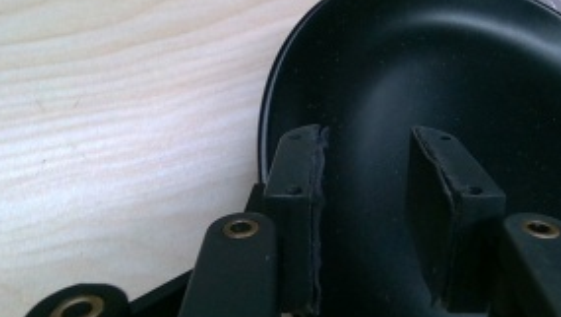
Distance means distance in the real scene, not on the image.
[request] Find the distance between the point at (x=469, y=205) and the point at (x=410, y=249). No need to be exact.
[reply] 102 mm
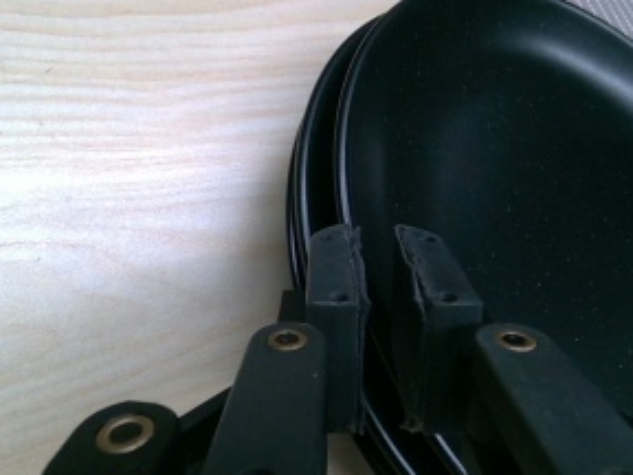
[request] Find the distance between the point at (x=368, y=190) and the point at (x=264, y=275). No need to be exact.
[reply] 43 mm
